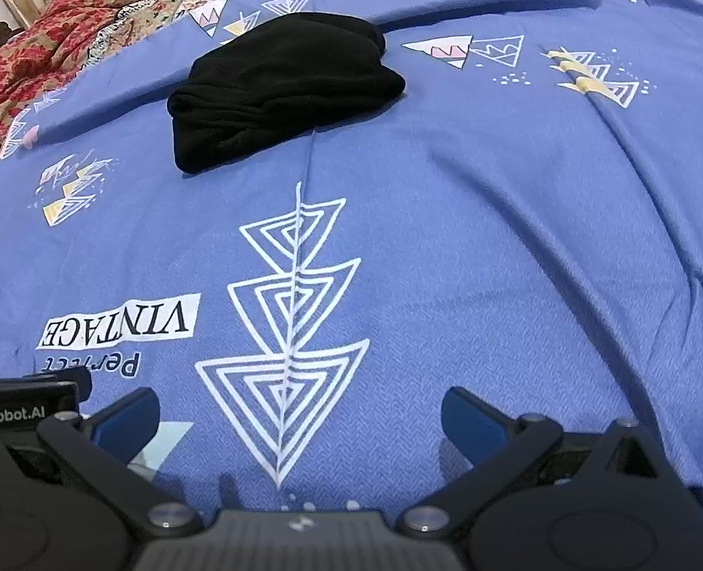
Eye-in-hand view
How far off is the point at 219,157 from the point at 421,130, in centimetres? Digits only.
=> 16.7
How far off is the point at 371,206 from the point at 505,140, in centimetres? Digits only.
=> 10.3
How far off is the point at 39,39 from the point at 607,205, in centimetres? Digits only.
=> 117.0
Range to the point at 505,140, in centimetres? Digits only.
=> 25.1
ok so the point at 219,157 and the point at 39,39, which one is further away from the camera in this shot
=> point at 39,39
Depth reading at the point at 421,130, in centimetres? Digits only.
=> 28.1
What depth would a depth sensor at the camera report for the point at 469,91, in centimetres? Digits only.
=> 30.5
